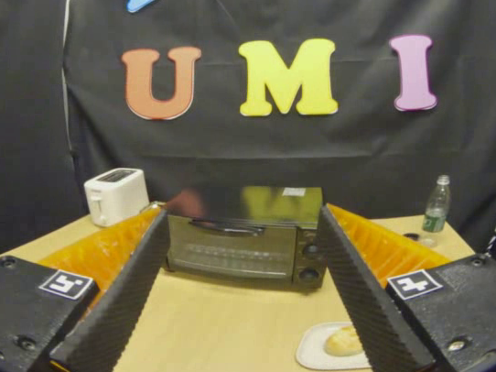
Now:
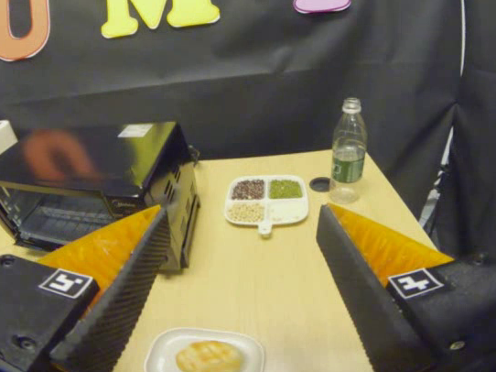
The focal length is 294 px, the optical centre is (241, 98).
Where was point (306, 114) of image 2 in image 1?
[395, 188]
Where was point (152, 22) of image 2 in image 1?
[283, 108]
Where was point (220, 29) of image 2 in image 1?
[335, 118]
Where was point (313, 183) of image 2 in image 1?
[405, 238]
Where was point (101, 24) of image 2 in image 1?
[240, 103]
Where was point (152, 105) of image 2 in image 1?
[275, 173]
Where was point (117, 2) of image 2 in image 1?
[256, 87]
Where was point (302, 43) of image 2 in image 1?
[397, 134]
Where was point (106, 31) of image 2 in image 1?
[244, 110]
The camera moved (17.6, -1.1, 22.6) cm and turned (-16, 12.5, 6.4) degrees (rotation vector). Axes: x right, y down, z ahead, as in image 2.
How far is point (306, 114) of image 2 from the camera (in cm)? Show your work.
Same point in image 1: (395, 188)
Lens distortion: too large to triangulate
Depth ~ 84.8 cm
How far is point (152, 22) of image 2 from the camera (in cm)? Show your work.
Same point in image 1: (283, 108)
Lens distortion: too large to triangulate
Depth ~ 81.0 cm
